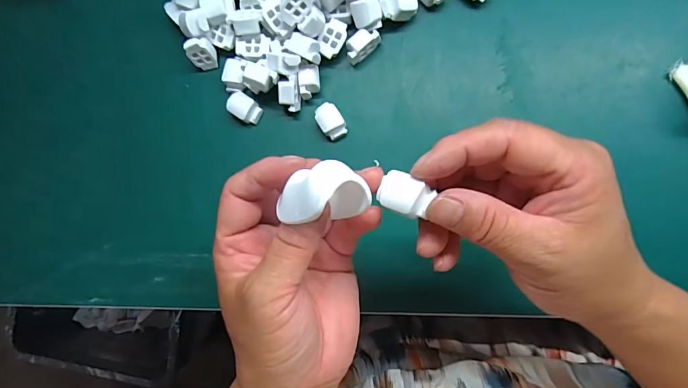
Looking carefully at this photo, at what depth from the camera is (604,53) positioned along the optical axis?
0.291 m

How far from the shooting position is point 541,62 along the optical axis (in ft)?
0.977

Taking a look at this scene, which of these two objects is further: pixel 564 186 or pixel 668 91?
pixel 668 91

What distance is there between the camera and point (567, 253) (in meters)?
0.170

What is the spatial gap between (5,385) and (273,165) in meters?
1.394

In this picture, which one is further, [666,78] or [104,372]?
[104,372]

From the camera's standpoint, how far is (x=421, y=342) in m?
0.329

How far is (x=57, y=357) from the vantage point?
2.609 feet

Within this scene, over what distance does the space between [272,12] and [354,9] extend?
6.0 cm

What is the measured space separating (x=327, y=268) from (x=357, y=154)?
4.48 inches

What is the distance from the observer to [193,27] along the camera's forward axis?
0.300 m

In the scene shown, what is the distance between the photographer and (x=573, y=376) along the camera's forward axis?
27.5cm

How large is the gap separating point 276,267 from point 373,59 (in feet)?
0.642

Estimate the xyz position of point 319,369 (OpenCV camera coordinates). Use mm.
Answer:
(-12, 84, 197)

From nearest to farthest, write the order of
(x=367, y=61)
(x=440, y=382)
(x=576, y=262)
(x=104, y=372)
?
(x=576, y=262) < (x=440, y=382) < (x=367, y=61) < (x=104, y=372)

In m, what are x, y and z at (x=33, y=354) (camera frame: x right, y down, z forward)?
(-0.601, 0.309, 0.786)

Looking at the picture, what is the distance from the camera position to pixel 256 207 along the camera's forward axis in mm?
210

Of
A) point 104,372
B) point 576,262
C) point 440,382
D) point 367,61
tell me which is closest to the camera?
point 576,262

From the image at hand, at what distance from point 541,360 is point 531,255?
160 millimetres

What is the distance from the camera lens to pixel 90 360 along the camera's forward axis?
31.64 inches

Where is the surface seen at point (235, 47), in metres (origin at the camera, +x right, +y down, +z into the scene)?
(-0.083, -0.112, 0.314)

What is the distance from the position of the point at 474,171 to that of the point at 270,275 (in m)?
0.109

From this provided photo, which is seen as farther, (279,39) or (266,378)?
(279,39)
